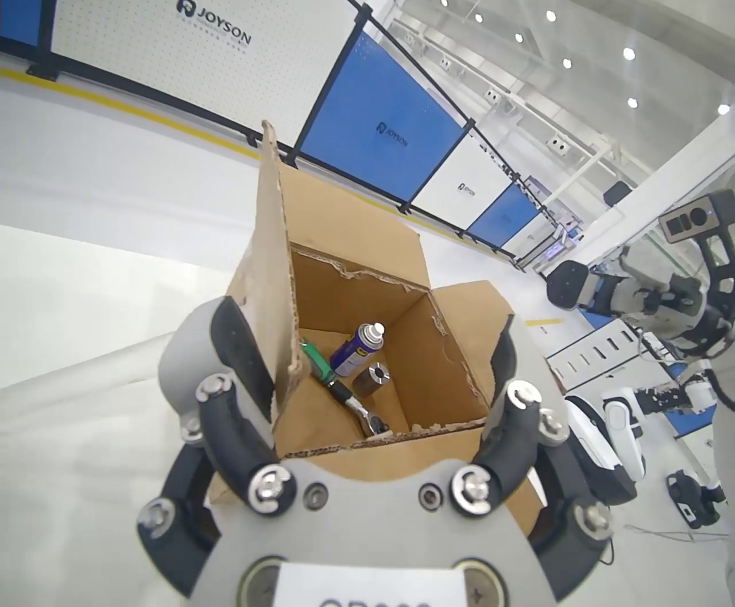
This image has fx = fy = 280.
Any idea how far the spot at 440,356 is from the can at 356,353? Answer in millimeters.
About 142 mm
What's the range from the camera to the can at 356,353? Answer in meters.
About 0.410 m
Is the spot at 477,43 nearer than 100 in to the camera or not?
Nope
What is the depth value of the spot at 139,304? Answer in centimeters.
About 33.7 cm
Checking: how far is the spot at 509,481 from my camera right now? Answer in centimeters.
About 6.4 cm
